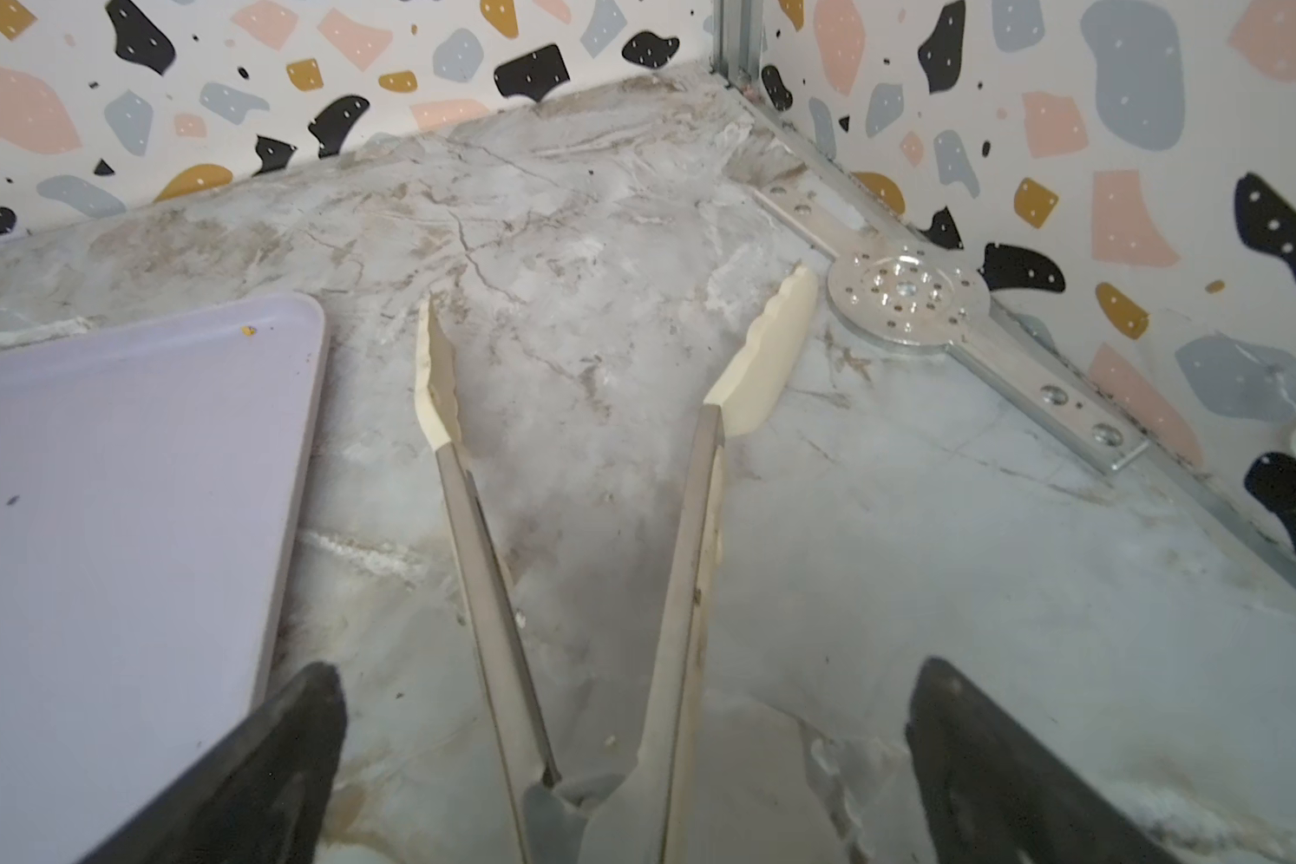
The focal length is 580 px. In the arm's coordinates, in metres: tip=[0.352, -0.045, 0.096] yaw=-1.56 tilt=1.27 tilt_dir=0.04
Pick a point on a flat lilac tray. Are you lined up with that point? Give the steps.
Flat lilac tray: at (33, 517)
Spot straight below the gripper: (653, 805)
Error right in the image ≈ -0.238 m
Error up in the image ≈ 0.093 m
Image right, in the arm's axes = (cos(yaw), sin(yaw)) = (cos(-1.56), sin(-1.56)) = (0.011, -1.000)
Image up, in the arm's axes = (-sin(yaw), cos(yaw)) = (1.000, 0.011)
Move = error right × image right + error up × image up = -0.238 × (0.011, -1.000) + 0.093 × (1.000, 0.011) = (0.090, 0.239) m
Target = tip + move = (0.352, -0.045) + (0.090, 0.239) = (0.442, 0.194) m
Length of the move = √(0.090² + 0.239²) = 0.255 m
Lined up (within 0.02 m)? 0.255 ≥ 0.02, so no
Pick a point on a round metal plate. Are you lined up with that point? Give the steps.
Round metal plate: at (906, 303)
Spot straight below the gripper: (653, 805)
Error right in the image ≈ 0.119 m
Error up in the image ≈ 0.164 m
Image right, in the arm's axes = (cos(yaw), sin(yaw)) = (cos(-1.56), sin(-1.56)) = (0.011, -1.000)
Image up, in the arm's axes = (-sin(yaw), cos(yaw)) = (1.000, 0.011)
Move = error right × image right + error up × image up = 0.119 × (0.011, -1.000) + 0.164 × (1.000, 0.011) = (0.165, -0.117) m
Target = tip + move = (0.352, -0.045) + (0.165, -0.117) = (0.517, -0.162) m
Length of the move = √(0.165² + (-0.117)²) = 0.202 m
Lined up (within 0.02 m)? 0.202 ≥ 0.02, so no
